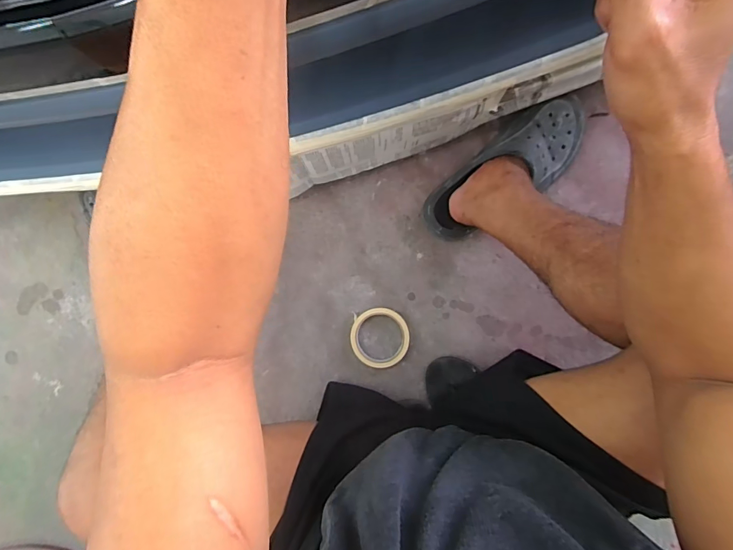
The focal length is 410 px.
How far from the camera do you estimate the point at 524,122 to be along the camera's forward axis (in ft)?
2.07

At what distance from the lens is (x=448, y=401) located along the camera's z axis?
0.65 metres

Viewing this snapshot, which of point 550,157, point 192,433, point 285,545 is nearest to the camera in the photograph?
point 192,433

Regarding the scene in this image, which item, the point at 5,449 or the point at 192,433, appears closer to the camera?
the point at 192,433

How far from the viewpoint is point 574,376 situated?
469 millimetres

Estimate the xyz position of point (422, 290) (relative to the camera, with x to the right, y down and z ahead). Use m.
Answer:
(0.094, 0.026, 0.694)

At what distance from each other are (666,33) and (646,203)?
0.372ft

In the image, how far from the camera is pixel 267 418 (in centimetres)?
70.7

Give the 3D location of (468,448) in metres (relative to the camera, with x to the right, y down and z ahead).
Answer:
(0.100, 0.169, 0.401)

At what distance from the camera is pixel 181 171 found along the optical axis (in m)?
0.16

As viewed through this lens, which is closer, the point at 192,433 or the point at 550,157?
the point at 192,433

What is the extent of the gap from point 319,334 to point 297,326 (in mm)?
41

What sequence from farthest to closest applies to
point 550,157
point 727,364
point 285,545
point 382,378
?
point 382,378 → point 550,157 → point 285,545 → point 727,364

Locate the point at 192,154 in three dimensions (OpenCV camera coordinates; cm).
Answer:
(-6.9, -4.7, 16.0)

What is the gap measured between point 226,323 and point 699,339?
1.046ft

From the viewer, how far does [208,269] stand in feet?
0.62

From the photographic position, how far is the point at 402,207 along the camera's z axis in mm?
696

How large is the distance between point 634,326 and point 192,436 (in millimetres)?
337

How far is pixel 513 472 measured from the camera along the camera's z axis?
0.37 metres

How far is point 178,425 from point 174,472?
0.87 inches

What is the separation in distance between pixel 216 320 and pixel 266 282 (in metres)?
0.03

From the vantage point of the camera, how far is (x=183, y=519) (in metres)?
0.18

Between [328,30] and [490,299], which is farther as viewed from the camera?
[490,299]
